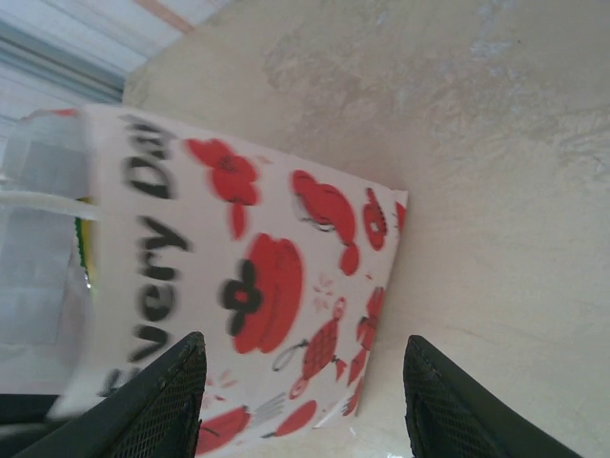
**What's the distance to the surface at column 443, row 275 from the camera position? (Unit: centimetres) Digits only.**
30.4

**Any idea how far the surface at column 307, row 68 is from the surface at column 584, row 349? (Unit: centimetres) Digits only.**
38.2

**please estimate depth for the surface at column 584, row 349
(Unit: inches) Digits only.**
9.3

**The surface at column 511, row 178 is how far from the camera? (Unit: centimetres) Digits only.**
28.2

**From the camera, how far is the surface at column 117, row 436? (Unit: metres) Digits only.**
0.055

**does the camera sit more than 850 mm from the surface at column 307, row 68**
no

